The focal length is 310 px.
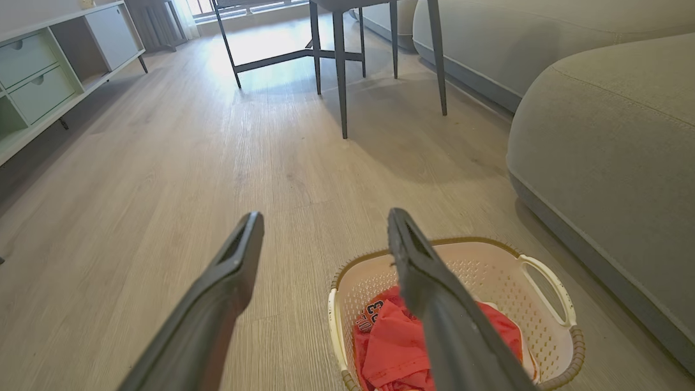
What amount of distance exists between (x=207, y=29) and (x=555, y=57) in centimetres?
350.3

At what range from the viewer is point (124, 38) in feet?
6.60

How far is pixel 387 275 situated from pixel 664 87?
0.49 meters

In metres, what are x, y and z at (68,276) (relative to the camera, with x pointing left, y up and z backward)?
(0.739, -0.218, -0.776)

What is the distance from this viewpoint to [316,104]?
1.41 metres

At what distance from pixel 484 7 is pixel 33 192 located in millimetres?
1870

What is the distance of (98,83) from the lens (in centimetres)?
161.6

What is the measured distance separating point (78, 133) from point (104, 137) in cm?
27.5

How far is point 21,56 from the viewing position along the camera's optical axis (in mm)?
1161

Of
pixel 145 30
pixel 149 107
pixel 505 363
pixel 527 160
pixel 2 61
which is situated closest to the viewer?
pixel 505 363

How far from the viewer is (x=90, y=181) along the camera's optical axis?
3.746 ft

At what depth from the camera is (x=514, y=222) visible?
734 mm

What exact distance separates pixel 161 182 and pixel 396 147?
83.4cm

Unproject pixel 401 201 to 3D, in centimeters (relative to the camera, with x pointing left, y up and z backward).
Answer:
(-14.2, -1.4, -83.4)

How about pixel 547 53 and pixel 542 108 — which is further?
pixel 547 53

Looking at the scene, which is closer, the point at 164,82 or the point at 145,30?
the point at 164,82

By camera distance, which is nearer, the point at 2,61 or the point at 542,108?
the point at 542,108

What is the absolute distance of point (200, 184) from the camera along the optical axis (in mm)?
1025

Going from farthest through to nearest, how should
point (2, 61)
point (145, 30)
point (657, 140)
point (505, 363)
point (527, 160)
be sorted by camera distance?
point (145, 30) > point (2, 61) > point (527, 160) > point (657, 140) > point (505, 363)

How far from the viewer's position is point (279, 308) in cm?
63.8

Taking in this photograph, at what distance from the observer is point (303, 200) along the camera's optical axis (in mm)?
894

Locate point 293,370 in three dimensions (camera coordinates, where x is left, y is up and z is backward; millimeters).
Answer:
(94, -299, -539)

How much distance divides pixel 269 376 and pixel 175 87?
1.98m
